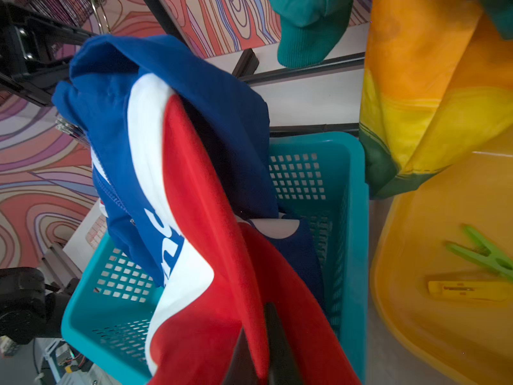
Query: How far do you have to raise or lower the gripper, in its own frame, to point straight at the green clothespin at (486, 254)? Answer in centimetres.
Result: 5.9 down
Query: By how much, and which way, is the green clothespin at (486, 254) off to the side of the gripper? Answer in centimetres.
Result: 22.3 to the right
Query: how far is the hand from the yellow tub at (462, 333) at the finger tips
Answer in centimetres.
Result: 22.1
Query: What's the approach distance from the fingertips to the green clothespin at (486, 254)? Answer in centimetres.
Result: 10.5
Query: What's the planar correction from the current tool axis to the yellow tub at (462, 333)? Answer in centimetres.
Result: 18.4 to the right / 10.7 down
